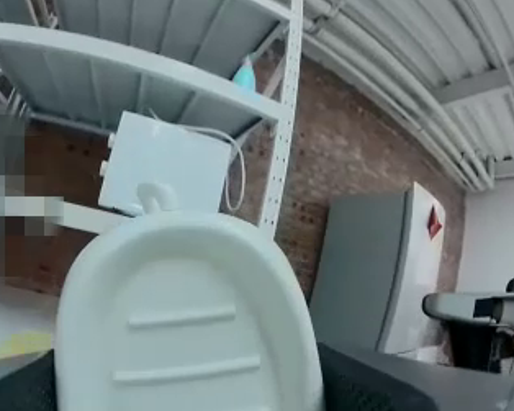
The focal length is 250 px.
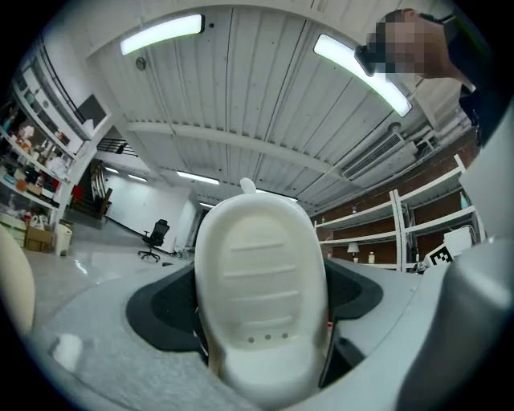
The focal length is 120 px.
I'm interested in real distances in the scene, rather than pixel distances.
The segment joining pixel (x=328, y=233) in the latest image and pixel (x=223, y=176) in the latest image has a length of 3.359 metres.
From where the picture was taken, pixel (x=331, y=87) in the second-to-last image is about 1.839 metres away.
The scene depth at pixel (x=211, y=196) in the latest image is 5.141 metres.
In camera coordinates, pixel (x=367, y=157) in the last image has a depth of 1.487 metres.
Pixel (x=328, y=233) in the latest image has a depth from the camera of 2.944 metres.
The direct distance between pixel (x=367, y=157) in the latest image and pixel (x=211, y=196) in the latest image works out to 5.305 metres.
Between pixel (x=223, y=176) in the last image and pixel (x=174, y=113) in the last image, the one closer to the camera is pixel (x=174, y=113) in the last image.
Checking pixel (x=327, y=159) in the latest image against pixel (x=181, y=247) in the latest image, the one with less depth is pixel (x=327, y=159) in the latest image.
